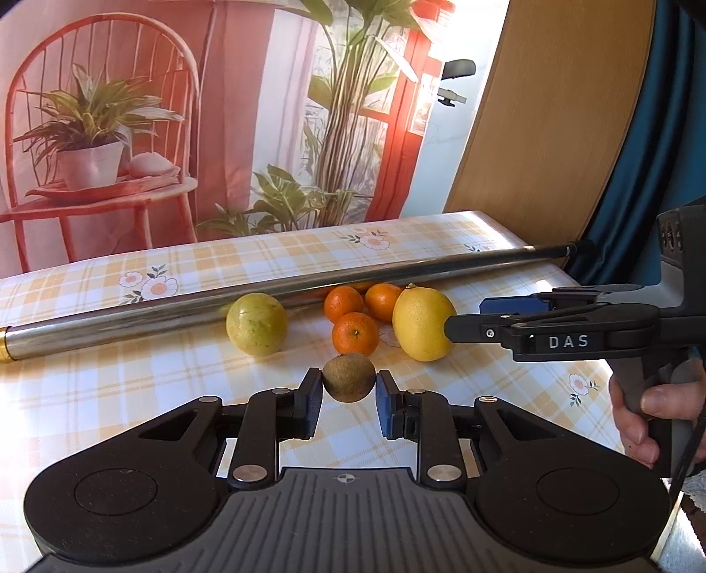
How far is the point at <256, 329> from where the picture was taken? No need to be exact. 225mm
Which is nearest the camera out of the point at <141, 412> and the point at <485, 217>? the point at <141, 412>
Can you see whether the point at <567, 133> or the point at <193, 355> is farther from the camera? the point at <567, 133>
what is distance of the point at <445, 38> to the camera
No need to be exact. 531mm
how far away is the point at <186, 179> from the camera in this shot
No need to be exact. 559mm
Give me the direct distance from the point at <193, 355> to the point at <485, 217>. No need to be exact. 570mm
